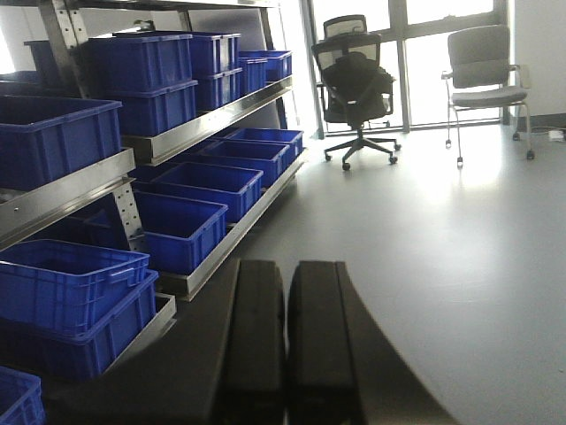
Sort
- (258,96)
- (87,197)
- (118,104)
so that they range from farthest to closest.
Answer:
(258,96) > (118,104) > (87,197)

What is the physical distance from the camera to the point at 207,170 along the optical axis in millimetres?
2414

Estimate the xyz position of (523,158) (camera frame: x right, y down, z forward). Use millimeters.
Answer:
(1653, -225, 2936)

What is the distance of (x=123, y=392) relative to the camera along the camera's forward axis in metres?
0.065

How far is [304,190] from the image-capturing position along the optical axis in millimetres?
3030

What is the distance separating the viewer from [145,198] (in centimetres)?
203.8

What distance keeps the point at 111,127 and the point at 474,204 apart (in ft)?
6.347

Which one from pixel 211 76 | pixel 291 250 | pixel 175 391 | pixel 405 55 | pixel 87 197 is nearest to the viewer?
pixel 175 391

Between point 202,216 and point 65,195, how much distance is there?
0.854 meters

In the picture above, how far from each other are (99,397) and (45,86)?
5.316ft

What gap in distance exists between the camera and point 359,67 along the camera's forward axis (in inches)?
125.52

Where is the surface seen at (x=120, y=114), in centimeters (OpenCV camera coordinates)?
(-53.3, -27.1, 152.2)

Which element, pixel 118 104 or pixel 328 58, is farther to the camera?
pixel 328 58

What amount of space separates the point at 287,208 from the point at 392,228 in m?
0.730

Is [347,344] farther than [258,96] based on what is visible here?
No

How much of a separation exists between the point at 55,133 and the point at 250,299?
1144 millimetres

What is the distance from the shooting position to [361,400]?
2.71 inches

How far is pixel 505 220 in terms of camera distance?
2.159 meters

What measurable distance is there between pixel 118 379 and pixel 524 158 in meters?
3.330

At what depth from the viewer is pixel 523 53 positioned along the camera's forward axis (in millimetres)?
3427

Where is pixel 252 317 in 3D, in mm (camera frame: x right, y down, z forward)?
(-5, 27, 94)

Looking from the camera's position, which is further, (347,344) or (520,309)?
(520,309)

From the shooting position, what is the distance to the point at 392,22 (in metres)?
3.940
